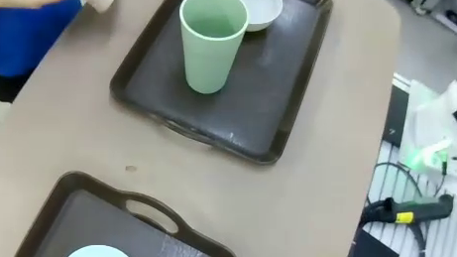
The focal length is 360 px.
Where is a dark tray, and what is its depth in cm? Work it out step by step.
Pixel: (248, 119)
Endpoints: (150, 20), (308, 79)
Apparent size = sqrt((308 - 150)^2 + (79 - 20)^2) = 169 px
Physical size: about 28.5 cm
Depth = focal length * physical size / apparent size = 360 * 28.5 / 169 = 60.7 cm
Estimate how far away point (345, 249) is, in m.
0.502
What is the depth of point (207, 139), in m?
0.521
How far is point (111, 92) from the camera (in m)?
0.543
